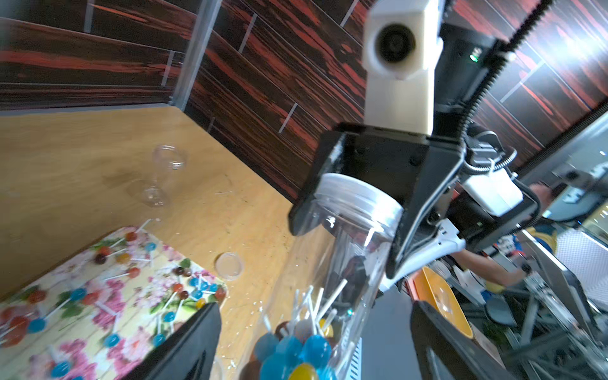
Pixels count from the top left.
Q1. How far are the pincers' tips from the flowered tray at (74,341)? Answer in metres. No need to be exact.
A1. Looks like 0.35 meters.

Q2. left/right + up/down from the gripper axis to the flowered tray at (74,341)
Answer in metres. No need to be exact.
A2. Go 0.29 meters left and 0.18 meters down.

